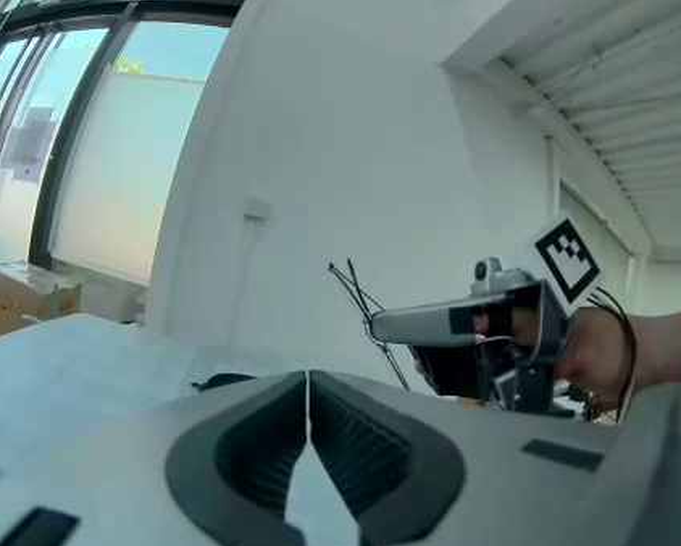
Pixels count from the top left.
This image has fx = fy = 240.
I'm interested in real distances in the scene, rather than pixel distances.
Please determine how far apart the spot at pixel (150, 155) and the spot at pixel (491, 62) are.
229.1 cm

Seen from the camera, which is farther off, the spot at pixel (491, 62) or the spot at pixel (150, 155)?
the spot at pixel (491, 62)

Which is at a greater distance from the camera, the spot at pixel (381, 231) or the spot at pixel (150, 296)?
the spot at pixel (381, 231)

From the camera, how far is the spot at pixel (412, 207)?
114.6 cm

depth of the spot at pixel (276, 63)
89.4 cm

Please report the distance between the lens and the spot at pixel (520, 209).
139.3 cm

